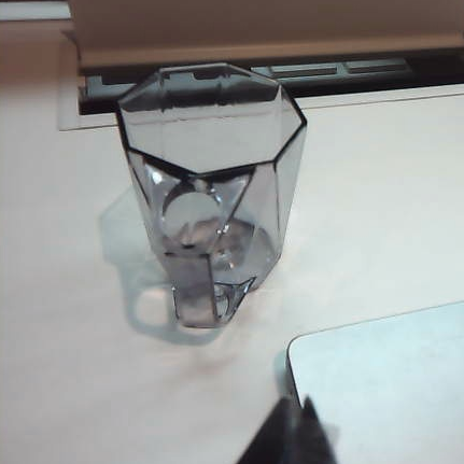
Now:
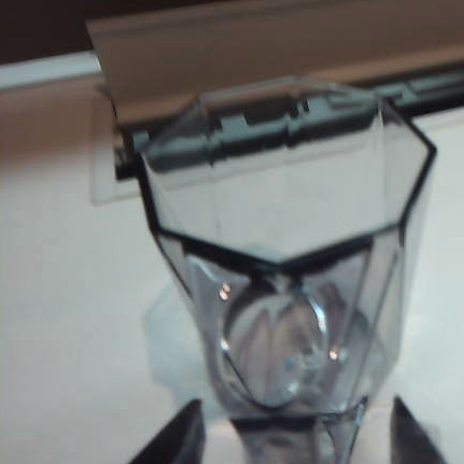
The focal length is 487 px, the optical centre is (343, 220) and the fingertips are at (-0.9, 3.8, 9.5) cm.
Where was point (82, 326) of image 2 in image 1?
[51, 220]
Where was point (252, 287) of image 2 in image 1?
[182, 186]
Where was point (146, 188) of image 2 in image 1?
[121, 121]
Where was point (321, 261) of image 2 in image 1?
[225, 175]
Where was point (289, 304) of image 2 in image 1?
[203, 197]
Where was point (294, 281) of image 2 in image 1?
[208, 185]
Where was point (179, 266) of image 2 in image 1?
[139, 171]
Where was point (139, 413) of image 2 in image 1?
[93, 279]
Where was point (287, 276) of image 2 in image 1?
[204, 181]
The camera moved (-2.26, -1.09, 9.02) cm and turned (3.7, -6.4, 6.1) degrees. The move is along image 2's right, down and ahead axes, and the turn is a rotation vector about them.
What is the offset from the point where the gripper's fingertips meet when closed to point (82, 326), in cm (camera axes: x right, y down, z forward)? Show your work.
In image 1: (51, 220)
Lens distortion: small
Without the rotation = (51, 220) rotated by (-3.7, 6.4, -6.1) degrees = (123, 277)
Shift in y = 277 - 326 = -49 px
Pixels from centre = 277 - 220 = 57 px
Depth = (focal length * move down - pixels from centre * move ahead) / shift = (487 * (-1.09) - 57 * 9.02) / (-49) = (-530.83 - 514.14) / (-49) = -1044.97 / (-49) = 21.3 cm
Right of the camera = (x - centre x) * depth / focal length = (82 - 343) * 21.3 / 487 = -11.4 cm
Down from the camera = (y - centre y) * depth / focal length = (326 - 220) * 21.3 / 487 = 4.6 cm
From the fingertips = (right, down, depth) - fingertips = (-11.4, 4.6, 21.3) - (-0.9, 3.8, 9.5) = (-10.5, 0.8, 11.8) cm
Between the fingers? no
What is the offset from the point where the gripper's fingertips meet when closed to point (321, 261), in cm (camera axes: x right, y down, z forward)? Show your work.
In image 1: (225, 175)
Lens distortion: small
Without the rotation = (225, 175) rotated by (-3.7, 6.4, -6.1) degrees = (279, 217)
Shift in y = 217 - 261 = -44 px
Pixels from centre = 217 - 220 = -3 px
Depth = (focal length * move down - pixels from centre * move ahead) / shift = (487 * (-1.09) - (-3) * 9.02) / (-44) = (-530.83 - (-27.06)) / (-44) = -503.77 / (-44) = 11.4 cm
Right of the camera = (x - centre x) * depth / focal length = (321 - 343) * 11.4 / 487 = -0.5 cm
Down from the camera = (y - centre y) * depth / focal length = (261 - 220) * 11.4 / 487 = 1.0 cm
From the fingertips = (right, down, depth) - fingertips = (-0.5, 1.0, 11.4) - (-0.9, 3.8, 9.5) = (0.4, -2.8, 1.9) cm
Between the fingers? no
